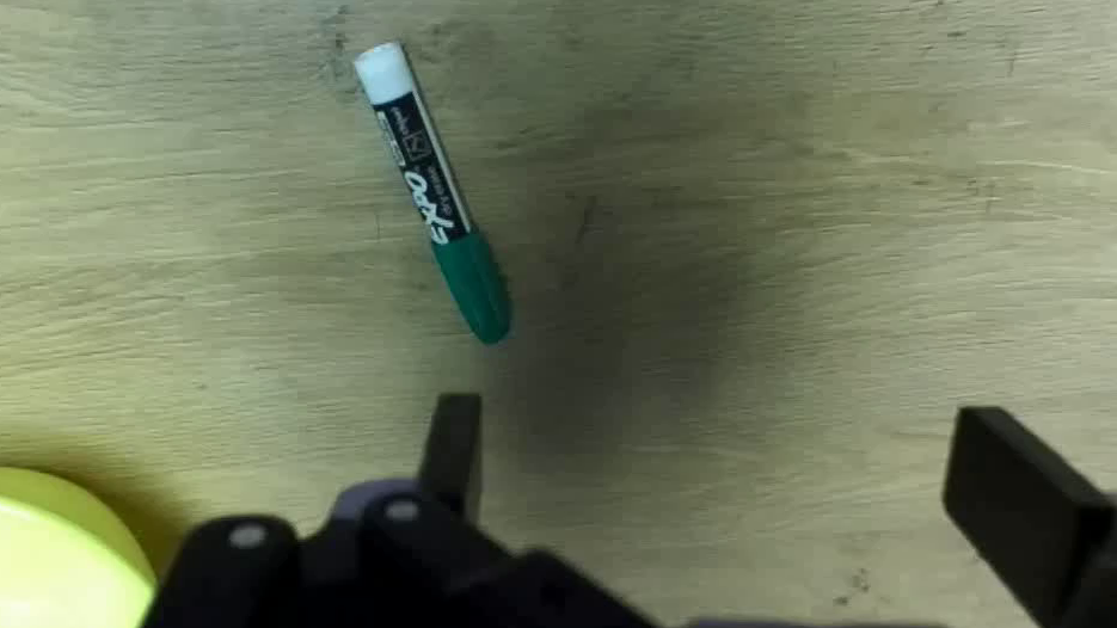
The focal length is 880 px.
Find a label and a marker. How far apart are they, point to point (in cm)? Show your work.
Label: pixel (402, 119), depth ~ 32.7 cm
Marker: pixel (471, 272), depth ~ 36.3 cm
Gap in the image plane ~ 5.9 cm
Depth gap = 36.3 - 32.7 = 3.6 cm
Distance = sqrt(gap in the image plane**2 + depth gap**2) = sqrt(5.9**2 + 3.6**2) = 6.9 cm
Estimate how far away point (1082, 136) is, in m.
0.374
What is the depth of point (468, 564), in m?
0.101
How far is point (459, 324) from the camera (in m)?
0.382
